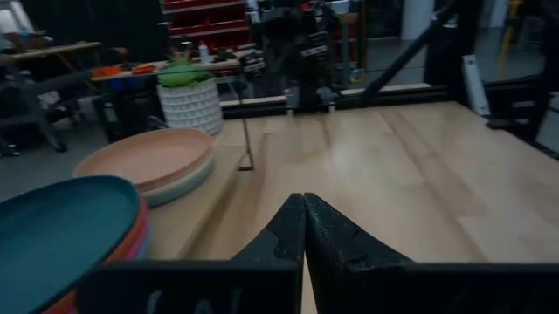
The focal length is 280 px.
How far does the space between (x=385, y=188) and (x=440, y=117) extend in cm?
32.8

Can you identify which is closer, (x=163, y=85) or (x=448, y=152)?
(x=448, y=152)

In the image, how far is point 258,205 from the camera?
0.39m

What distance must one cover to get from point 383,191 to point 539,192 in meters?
0.20

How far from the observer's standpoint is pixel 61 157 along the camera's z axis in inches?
121.95

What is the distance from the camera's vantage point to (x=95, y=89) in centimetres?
361.4

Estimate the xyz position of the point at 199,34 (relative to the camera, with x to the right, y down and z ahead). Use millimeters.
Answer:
(-1187, -1818, 4076)

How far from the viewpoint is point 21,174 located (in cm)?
282.0

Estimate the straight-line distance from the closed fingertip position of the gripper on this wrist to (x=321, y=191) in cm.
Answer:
30.4

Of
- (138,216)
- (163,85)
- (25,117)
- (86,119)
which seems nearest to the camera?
(138,216)

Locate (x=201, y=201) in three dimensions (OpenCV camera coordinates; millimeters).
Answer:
(-100, 52, 352)

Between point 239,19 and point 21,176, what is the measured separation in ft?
10.72

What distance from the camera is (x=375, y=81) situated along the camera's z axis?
0.71m

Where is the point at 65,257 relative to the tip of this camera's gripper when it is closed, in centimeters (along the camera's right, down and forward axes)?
(-19.6, 6.6, 13.2)

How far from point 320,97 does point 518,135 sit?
1.357 feet

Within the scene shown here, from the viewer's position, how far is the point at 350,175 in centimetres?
44.1

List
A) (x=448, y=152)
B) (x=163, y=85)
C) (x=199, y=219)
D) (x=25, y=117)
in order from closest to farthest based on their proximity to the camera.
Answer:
(x=199, y=219)
(x=448, y=152)
(x=163, y=85)
(x=25, y=117)

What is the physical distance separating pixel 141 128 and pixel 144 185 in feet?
10.05

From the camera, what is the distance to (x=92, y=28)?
153.94 inches

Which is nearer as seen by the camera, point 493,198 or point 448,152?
point 493,198

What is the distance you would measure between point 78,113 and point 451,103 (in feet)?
15.09

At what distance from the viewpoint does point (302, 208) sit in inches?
3.58

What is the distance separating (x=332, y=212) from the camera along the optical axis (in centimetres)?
8.7

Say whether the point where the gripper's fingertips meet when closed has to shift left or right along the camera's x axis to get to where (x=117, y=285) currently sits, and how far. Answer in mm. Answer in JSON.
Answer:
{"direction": "left", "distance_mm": 30}

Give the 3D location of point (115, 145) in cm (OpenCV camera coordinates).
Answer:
(-26.0, -2.3, 44.0)

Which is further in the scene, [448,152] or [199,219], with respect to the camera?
[448,152]

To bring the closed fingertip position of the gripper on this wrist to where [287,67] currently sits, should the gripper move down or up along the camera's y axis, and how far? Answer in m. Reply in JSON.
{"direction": "up", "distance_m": 0.193}
